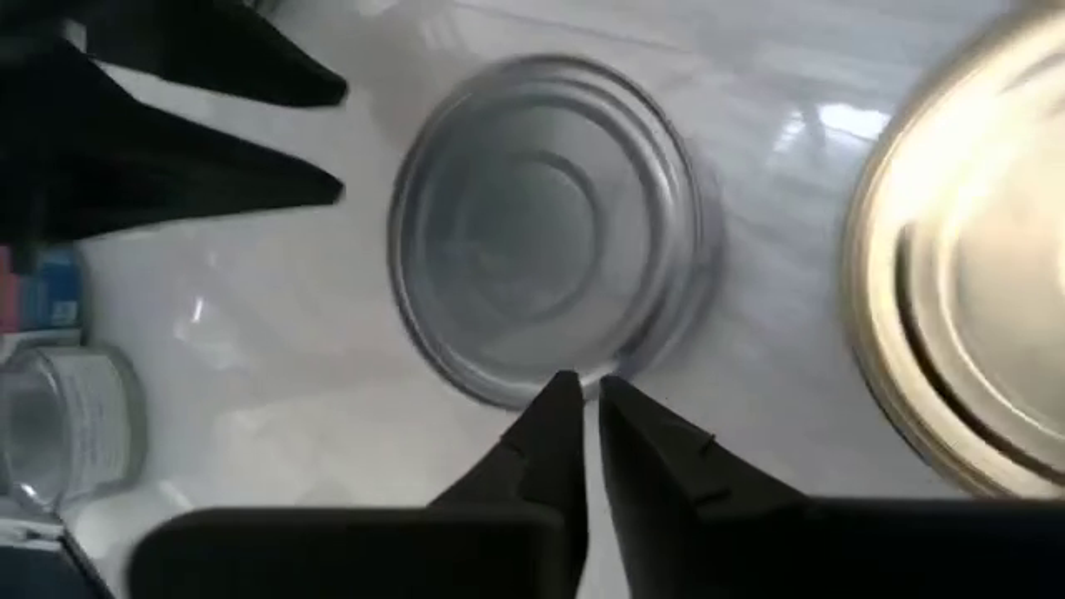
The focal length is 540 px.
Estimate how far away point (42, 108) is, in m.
0.121
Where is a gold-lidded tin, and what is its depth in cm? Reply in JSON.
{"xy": [982, 265], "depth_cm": 11.2}
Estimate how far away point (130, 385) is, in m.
0.280
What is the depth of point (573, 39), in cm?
15.7
